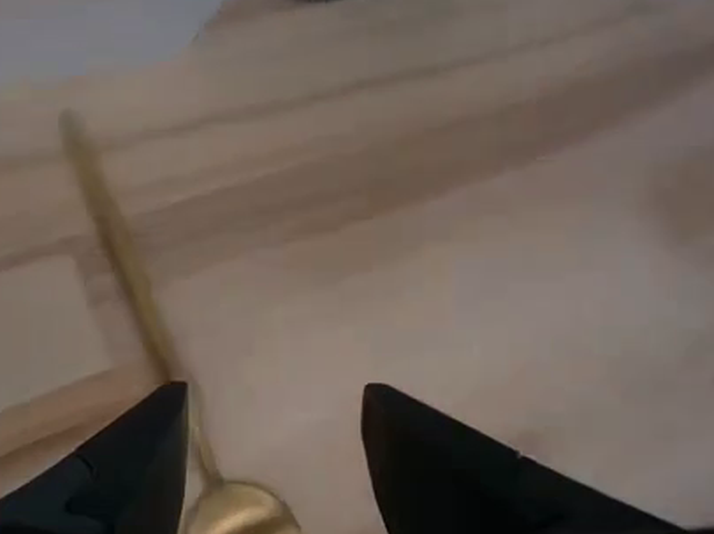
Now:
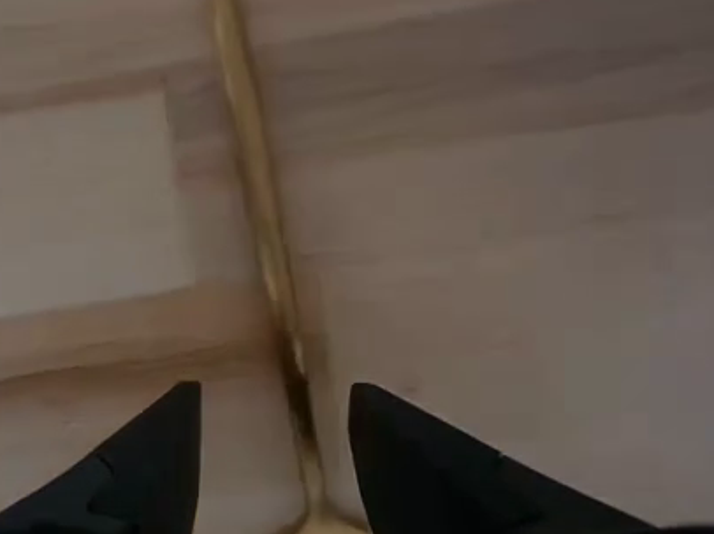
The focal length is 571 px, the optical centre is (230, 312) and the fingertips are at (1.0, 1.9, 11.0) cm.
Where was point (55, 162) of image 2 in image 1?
[3, 307]
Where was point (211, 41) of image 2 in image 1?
[93, 220]
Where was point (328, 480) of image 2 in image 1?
[216, 459]
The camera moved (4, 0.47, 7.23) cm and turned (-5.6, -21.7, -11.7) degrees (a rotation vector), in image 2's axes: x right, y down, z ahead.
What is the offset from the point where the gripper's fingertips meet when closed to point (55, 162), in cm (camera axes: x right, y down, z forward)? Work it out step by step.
Match in image 1: (3, 307)
Lens distortion: small
With the camera's turn undone = (3, 307) rotated by (5.6, 21.7, 11.7) degrees = (239, 231)
Disparity in x = 239 - 55 = 184 px
Pixels from centre = 239 - 230 = 9 px
Depth = (focal length * move right - pixels from centre * move ahead) / disparity = (571 * 4 - 9 * 7.23) / 184 = (2284 - 65.07) / 184 = 2218.93 / 184 = 12.1 cm
Right of the camera = (x - centre x) * depth / focal length = (55 - 230) * 12.1 / 571 = -3.7 cm
Down from the camera = (y - centre y) * depth / focal length = (162 - 312) * 12.1 / 571 = -3.2 cm
From the fingertips = (right, down, depth) - fingertips = (-3.7, -3.2, 12.1) - (1.0, 1.9, 11.0) = (-4.7, -5.1, 1.1) cm
If I closed now, would that point be between the fingertips? no
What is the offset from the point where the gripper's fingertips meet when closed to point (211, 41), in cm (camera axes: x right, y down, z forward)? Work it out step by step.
Match in image 1: (93, 220)
Lens distortion: small
With the camera's turn undone = (93, 220) rotated by (5.6, 21.7, 11.7) degrees = (338, 159)
Disparity in x = 338 - 211 = 127 px
Pixels from centre = 338 - 230 = 108 px
Depth = (focal length * move right - pixels from centre * move ahead) / disparity = (571 * 4 - 108 * 7.23) / 127 = (2284 - 780.84) / 127 = 1503.16 / 127 = 11.8 cm
Right of the camera = (x - centre x) * depth / focal length = (211 - 230) * 11.8 / 571 = -0.4 cm
Down from the camera = (y - centre y) * depth / focal length = (41 - 312) * 11.8 / 571 = -5.6 cm
From the fingertips = (right, down, depth) - fingertips = (-0.4, -5.6, 11.8) - (1.0, 1.9, 11.0) = (-1.4, -7.5, 0.8) cm
If I closed now, would that point be between the fingertips? no
